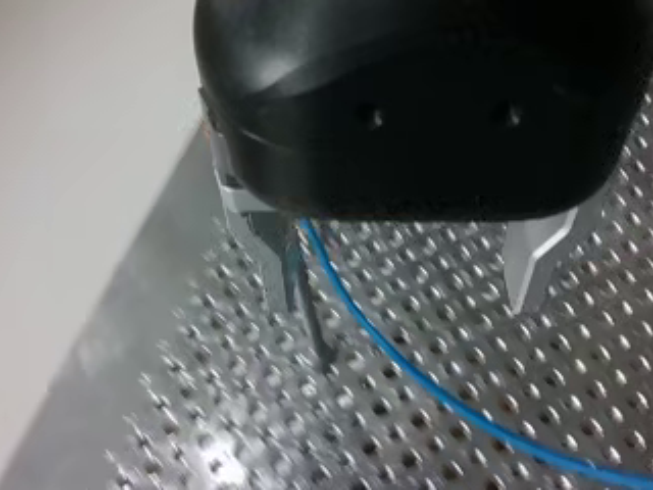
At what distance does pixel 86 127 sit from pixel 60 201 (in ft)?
0.208

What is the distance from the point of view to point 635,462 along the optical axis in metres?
0.293

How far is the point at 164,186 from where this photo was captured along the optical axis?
1.347ft

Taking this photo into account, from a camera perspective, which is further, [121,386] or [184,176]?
[184,176]

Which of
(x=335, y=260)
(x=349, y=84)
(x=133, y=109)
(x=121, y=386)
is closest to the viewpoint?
(x=349, y=84)

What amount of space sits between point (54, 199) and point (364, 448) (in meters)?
0.257

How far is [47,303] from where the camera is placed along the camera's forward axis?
0.371 m

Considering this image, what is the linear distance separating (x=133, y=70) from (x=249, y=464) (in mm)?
307

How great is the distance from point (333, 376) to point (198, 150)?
18.8 cm

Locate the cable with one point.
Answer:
(382, 344)

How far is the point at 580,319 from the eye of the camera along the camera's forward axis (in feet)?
1.092

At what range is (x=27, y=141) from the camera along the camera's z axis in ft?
1.449

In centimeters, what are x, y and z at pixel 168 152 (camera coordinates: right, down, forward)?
(-10.7, -6.3, 42.8)

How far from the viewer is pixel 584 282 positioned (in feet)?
1.130

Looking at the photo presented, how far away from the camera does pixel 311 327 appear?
331mm

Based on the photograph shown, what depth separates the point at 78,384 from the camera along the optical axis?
340mm

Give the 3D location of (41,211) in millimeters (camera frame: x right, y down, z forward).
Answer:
(-182, -21, 408)

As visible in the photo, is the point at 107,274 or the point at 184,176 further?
the point at 184,176
